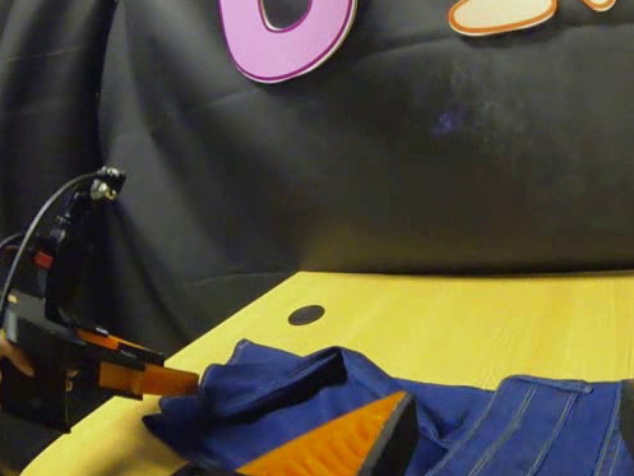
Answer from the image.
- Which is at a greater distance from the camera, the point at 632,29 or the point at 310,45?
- The point at 310,45.
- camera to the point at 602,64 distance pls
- Estimated at 30.9 centimeters.
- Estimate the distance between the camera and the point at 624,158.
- Maybe 33.6 centimeters.
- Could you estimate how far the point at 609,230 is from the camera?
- 38.3 centimeters.
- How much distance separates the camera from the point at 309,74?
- It's about 55.0 centimeters away.
